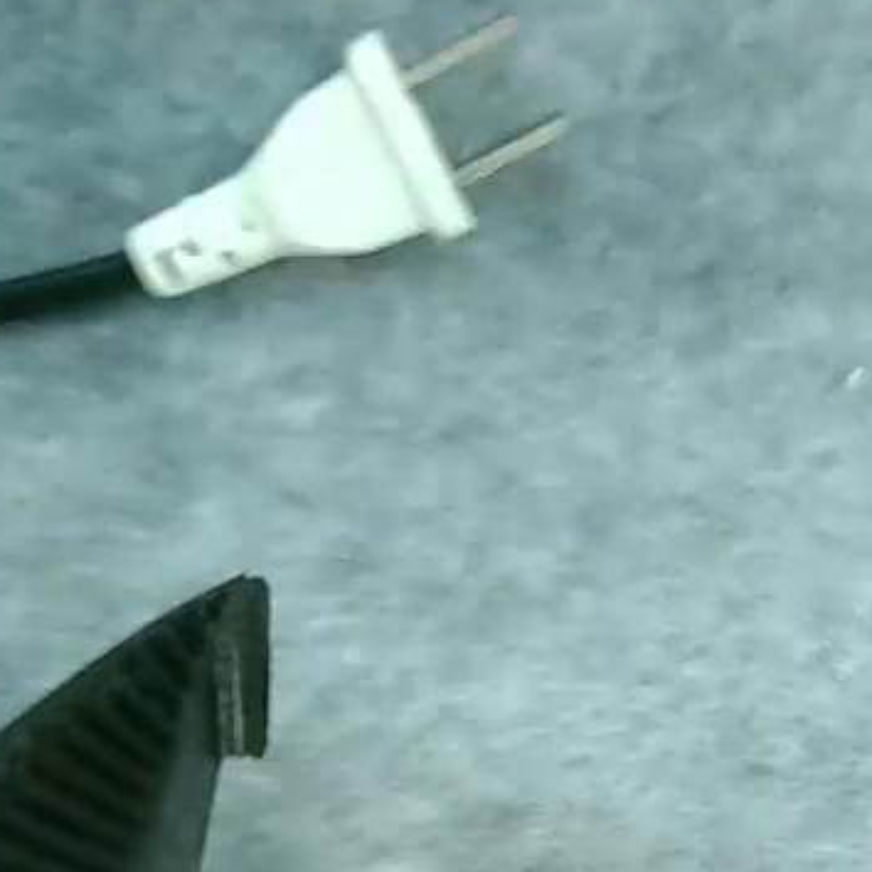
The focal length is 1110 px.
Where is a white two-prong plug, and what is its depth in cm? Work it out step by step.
Pixel: (351, 176)
Endpoints: (323, 81), (358, 252)
Span in the image = √((358 - 323)² + (252 - 81)²) = 175 px
Physical span ≈ 2.0 cm
Depth = focal length · physical span / span in the image = 1110 · 2.0 / 175 = 12.7 cm
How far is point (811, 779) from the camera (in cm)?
16.9
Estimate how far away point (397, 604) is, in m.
0.156
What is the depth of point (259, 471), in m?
0.149
